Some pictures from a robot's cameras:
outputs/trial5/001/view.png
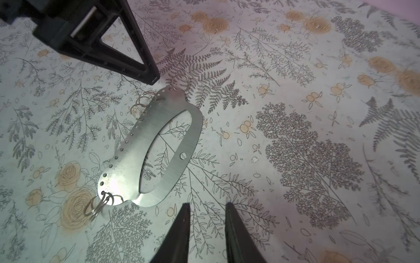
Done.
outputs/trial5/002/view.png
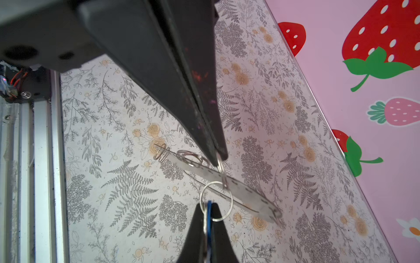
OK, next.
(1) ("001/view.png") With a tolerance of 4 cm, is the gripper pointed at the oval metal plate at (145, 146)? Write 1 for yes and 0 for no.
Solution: 0
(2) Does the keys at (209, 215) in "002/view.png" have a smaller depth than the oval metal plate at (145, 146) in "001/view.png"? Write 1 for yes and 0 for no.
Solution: 1
